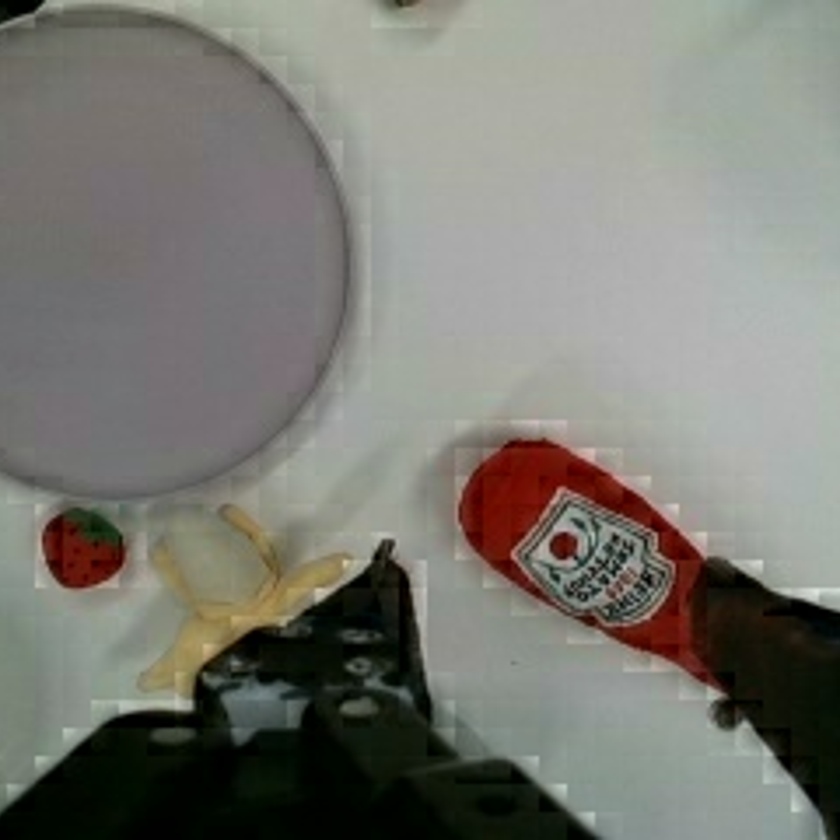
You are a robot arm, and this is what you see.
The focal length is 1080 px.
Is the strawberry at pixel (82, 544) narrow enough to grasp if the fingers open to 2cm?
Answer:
no
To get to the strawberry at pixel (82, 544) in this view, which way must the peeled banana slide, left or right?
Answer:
left
